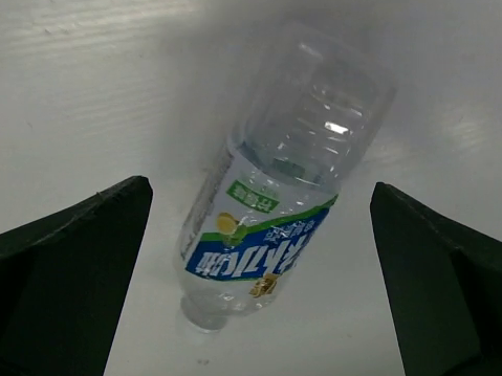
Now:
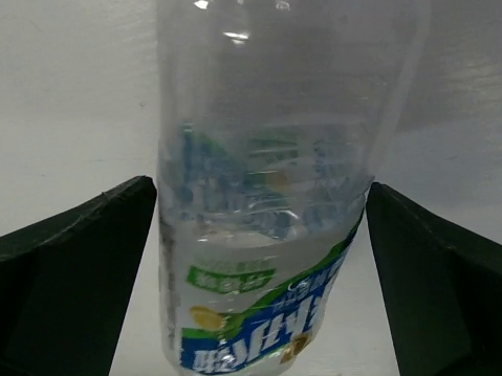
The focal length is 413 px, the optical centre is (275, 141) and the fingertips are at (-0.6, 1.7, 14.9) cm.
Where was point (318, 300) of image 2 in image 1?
[291, 247]
